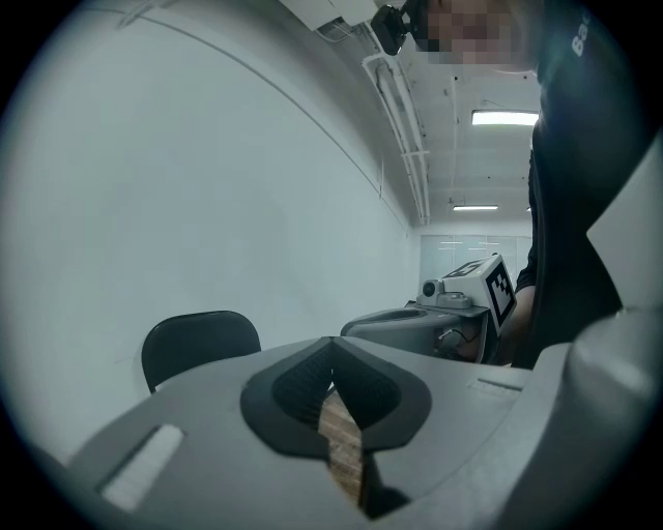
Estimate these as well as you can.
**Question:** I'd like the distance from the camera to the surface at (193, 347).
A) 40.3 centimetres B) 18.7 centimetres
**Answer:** A) 40.3 centimetres

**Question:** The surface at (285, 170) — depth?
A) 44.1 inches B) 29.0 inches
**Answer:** B) 29.0 inches

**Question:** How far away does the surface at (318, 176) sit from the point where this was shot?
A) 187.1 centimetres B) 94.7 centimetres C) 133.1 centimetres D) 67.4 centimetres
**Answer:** B) 94.7 centimetres

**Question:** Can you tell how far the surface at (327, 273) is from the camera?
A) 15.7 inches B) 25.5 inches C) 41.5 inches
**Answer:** C) 41.5 inches

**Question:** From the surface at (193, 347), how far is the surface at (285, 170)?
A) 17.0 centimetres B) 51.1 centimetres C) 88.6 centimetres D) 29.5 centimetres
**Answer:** C) 88.6 centimetres

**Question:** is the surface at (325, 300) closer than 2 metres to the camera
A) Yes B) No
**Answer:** A) Yes

